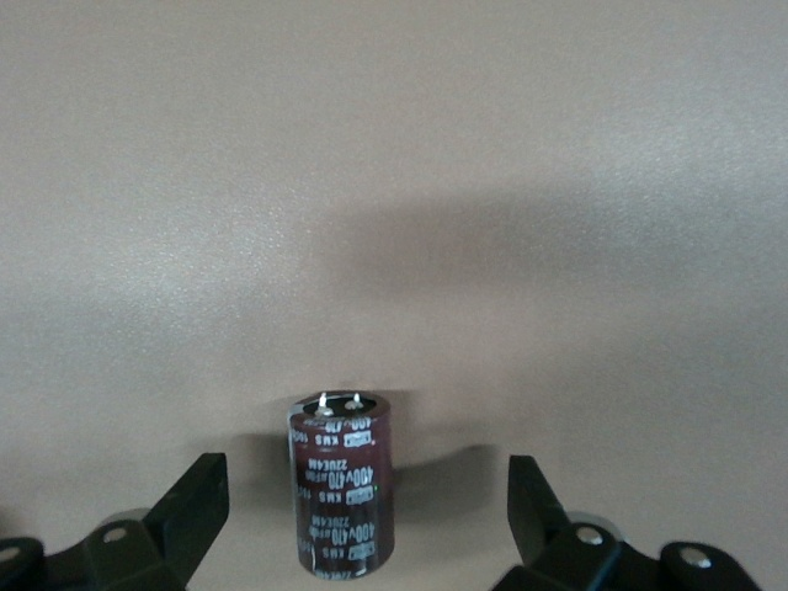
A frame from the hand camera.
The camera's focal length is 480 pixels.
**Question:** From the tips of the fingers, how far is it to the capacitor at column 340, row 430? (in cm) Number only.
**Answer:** 4.7

